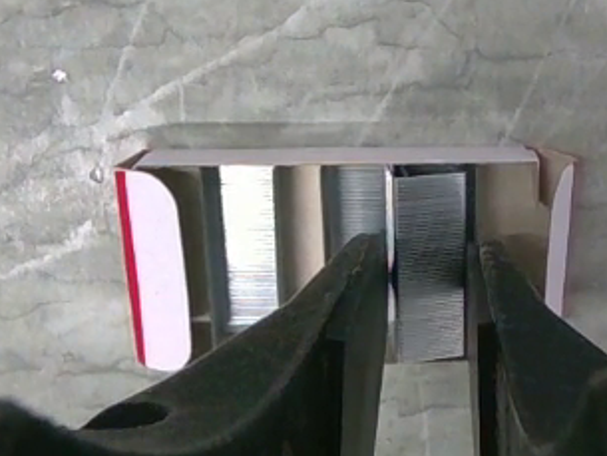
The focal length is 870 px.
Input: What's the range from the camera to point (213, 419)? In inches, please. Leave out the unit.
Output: 3.0
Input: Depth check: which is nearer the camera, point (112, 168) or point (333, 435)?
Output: point (333, 435)
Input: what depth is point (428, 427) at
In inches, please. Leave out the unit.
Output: 6.9
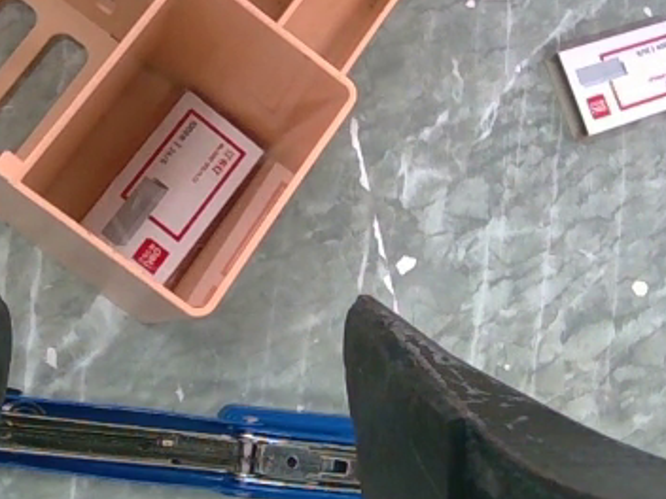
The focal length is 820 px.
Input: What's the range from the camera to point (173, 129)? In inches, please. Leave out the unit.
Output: 11.6
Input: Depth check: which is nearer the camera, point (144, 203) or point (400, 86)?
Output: point (144, 203)
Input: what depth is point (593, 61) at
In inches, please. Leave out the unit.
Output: 14.8
